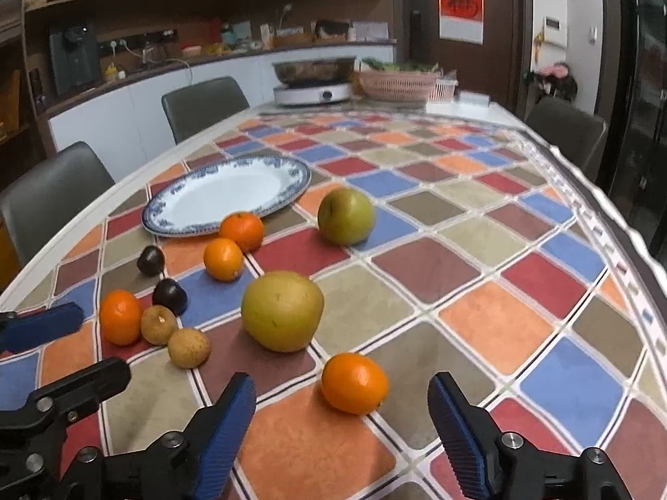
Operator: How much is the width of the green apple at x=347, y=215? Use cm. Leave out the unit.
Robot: 4.8
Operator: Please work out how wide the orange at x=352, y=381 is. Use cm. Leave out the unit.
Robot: 3.3
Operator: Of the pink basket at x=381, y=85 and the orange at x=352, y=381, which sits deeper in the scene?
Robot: pink basket
